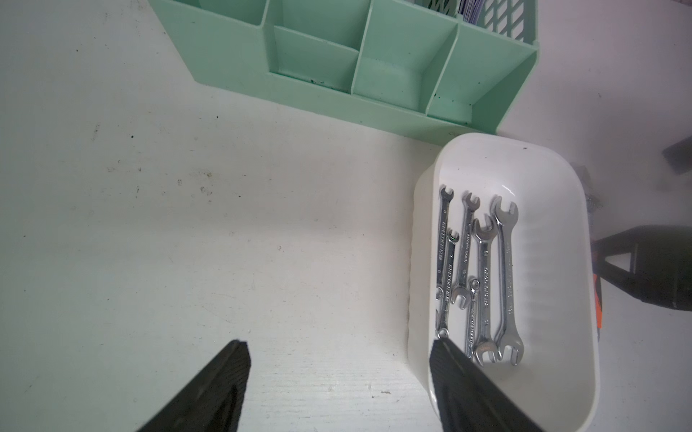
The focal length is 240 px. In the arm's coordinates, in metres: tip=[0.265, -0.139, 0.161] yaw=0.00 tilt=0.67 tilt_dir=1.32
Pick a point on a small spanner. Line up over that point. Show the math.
Small spanner: pixel (460, 291)
Where the gripper would land: (314, 295)
Offset right in the image ≈ 0.160 m
Offset up in the image ≈ -0.001 m
Image right, in the arm's axes = (cos(yaw), sin(yaw)) = (cos(0.00), sin(0.00)) = (1.000, 0.000)
Image up, in the arm's axes = (-sin(yaw), cos(yaw)) = (0.000, 1.000)
Move = offset right · image right + offset up · image up = 0.160 · (1.000, 0.000) + (-0.001) · (0.000, 1.000) = (0.160, -0.001) m
Target = tip + move = (0.265, -0.139) + (0.160, -0.001) = (0.425, -0.140) m
Length of the move = √(0.160² + (-0.001)²) = 0.160 m
Lined up already (within 0.02 m)? 0.160 ≥ 0.02, so no
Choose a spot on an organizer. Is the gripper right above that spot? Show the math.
Organizer: pixel (385, 65)
Where the gripper would land: (314, 295)
Offset right in the image ≈ 0.075 m
Offset up in the image ≈ 0.233 m
Image right, in the arm's axes = (cos(yaw), sin(yaw)) = (cos(0.00), sin(0.00)) = (1.000, 0.000)
Image up, in the arm's axes = (-sin(yaw), cos(yaw)) = (0.000, 1.000)
Move = offset right · image right + offset up · image up = 0.075 · (1.000, 0.000) + 0.233 · (0.000, 1.000) = (0.075, 0.233) m
Target = tip + move = (0.265, -0.139) + (0.075, 0.233) = (0.340, 0.094) m
Length of the move = √(0.075² + 0.233²) = 0.245 m
Lined up (within 0.02 m)? 0.245 ≥ 0.02, so no
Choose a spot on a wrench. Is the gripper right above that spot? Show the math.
Wrench: pixel (486, 345)
Where the gripper would land: (314, 295)
Offset right in the image ≈ 0.188 m
Offset up in the image ≈ -0.055 m
Image right, in the arm's axes = (cos(yaw), sin(yaw)) = (cos(0.00), sin(0.00)) = (1.000, 0.000)
Image up, in the arm's axes = (-sin(yaw), cos(yaw)) = (0.000, 1.000)
Move = offset right · image right + offset up · image up = 0.188 · (1.000, 0.000) + (-0.055) · (0.000, 1.000) = (0.188, -0.055) m
Target = tip + move = (0.265, -0.139) + (0.188, -0.055) = (0.453, -0.194) m
Length of the move = √(0.188² + (-0.055)²) = 0.196 m
Lined up (within 0.02 m)? 0.196 ≥ 0.02, so no
